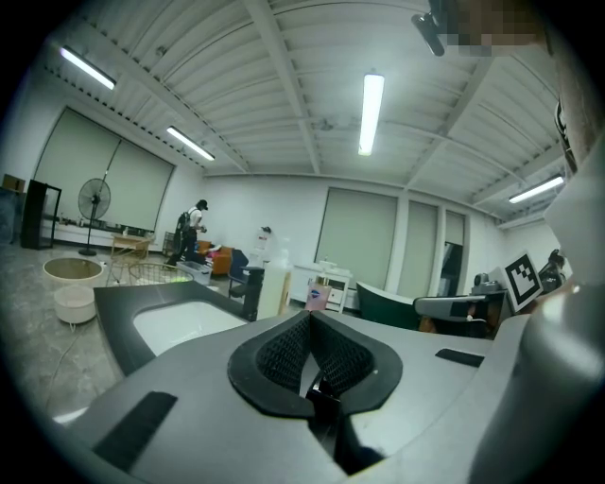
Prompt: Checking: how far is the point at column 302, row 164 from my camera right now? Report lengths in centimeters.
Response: 306.5

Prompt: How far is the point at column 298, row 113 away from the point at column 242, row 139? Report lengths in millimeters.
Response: 1561

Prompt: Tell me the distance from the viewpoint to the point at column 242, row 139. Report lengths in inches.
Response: 95.3

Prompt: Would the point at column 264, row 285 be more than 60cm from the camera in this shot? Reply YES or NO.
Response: NO.

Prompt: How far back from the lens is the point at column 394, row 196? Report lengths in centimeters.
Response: 288.2

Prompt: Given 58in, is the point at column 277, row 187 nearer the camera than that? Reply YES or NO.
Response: NO.

